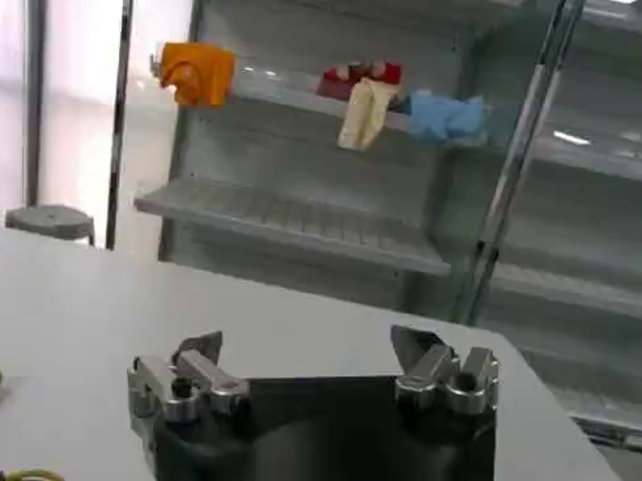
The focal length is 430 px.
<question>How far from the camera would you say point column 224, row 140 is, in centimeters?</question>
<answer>approximately 148.9 cm</answer>
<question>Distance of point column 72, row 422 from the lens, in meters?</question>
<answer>approximately 0.329 m</answer>
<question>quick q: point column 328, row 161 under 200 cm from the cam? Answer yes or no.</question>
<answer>yes</answer>
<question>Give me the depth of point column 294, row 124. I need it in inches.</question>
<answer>approximately 57.7 in</answer>
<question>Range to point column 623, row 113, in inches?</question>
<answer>approximately 56.8 in</answer>
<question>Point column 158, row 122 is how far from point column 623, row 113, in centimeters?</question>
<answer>approximately 161.1 cm</answer>
